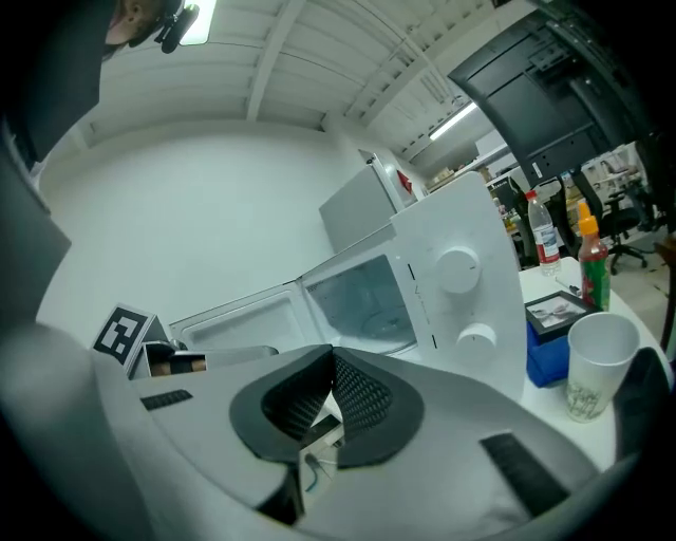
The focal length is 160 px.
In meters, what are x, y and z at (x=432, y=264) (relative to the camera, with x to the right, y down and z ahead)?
(0.098, -0.004, 0.147)

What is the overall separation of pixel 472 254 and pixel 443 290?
50 millimetres

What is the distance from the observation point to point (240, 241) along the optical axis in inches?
35.85

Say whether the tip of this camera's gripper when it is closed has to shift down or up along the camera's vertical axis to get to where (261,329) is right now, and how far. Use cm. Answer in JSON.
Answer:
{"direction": "down", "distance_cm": 10.2}

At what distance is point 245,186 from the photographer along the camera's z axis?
1.029m

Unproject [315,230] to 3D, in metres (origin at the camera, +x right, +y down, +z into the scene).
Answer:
(-0.157, -0.292, 1.221)

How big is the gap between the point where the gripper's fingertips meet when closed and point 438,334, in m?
0.139

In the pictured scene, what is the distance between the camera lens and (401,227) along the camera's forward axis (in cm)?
16.4

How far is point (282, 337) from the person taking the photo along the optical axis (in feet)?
1.295

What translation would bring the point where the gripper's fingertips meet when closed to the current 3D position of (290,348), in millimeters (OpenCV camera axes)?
(-112, 161, 291)

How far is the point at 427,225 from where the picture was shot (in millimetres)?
141

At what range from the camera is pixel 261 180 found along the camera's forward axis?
1114mm

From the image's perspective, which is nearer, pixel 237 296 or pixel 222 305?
pixel 222 305

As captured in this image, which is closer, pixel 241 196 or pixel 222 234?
pixel 222 234

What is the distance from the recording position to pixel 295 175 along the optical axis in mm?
1300

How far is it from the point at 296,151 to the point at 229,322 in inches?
67.89

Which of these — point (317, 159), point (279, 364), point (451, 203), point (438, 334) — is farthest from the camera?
point (317, 159)

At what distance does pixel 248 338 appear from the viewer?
0.353 m

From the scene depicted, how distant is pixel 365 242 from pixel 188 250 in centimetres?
101.9

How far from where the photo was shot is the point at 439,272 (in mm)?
129

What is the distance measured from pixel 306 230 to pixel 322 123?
1.847 metres

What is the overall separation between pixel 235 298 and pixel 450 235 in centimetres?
97.4

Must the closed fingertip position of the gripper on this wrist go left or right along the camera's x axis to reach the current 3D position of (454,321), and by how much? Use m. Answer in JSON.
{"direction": "right", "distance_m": 0.131}

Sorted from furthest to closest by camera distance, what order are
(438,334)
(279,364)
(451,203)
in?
(438,334)
(451,203)
(279,364)

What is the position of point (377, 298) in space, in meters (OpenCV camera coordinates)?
(0.157, 0.112, 0.581)

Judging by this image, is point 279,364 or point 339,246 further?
point 339,246

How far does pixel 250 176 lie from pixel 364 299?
1.236 meters
